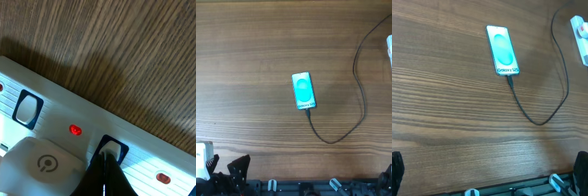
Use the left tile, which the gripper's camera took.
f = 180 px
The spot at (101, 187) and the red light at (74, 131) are 42 millimetres apart.
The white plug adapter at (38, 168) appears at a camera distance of 80 millimetres.
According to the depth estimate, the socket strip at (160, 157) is 93 millimetres from the camera.
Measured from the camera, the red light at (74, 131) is 101 millimetres away.
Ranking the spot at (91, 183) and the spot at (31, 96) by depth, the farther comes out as the spot at (31, 96).
